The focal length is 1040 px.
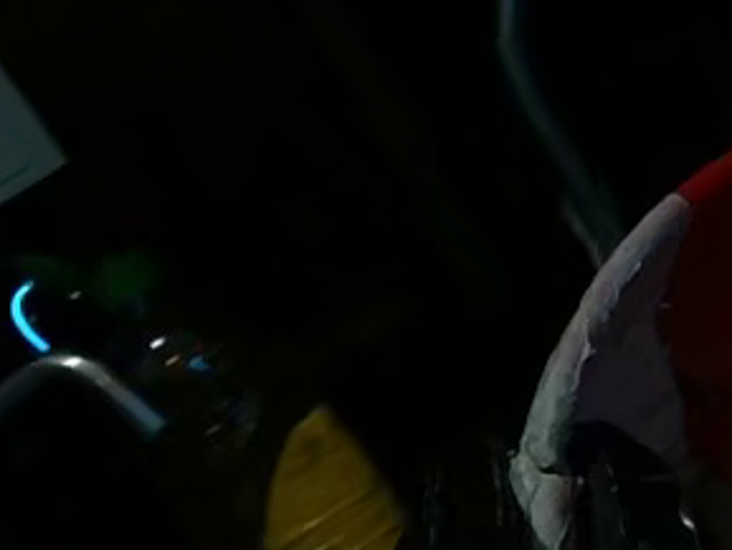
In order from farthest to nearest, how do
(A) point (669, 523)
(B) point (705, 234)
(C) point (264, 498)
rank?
(C) point (264, 498) > (B) point (705, 234) > (A) point (669, 523)

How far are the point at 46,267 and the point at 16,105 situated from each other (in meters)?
0.105

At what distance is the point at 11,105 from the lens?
481mm

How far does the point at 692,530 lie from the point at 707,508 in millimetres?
56

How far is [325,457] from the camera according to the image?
441 millimetres

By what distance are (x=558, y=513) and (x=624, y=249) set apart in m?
0.030

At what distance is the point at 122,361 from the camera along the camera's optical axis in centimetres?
42.3

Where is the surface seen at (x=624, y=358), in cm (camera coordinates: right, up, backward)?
(2.9, -0.9, -11.4)

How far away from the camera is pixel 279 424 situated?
434 mm

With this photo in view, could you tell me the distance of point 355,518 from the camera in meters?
0.440

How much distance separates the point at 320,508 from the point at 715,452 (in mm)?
319

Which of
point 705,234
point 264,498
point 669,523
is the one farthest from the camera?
point 264,498

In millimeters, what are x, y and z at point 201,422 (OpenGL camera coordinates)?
(-66, -60, -422)

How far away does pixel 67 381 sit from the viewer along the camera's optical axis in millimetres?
302

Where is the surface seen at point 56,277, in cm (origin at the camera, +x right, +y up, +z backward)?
(-12.2, -0.1, -41.9)

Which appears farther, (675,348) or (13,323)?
(13,323)

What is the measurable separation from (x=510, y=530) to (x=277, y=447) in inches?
13.88

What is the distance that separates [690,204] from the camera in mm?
110

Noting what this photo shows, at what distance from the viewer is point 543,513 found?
9.3 cm

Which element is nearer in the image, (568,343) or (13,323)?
(568,343)

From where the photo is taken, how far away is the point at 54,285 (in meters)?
0.421
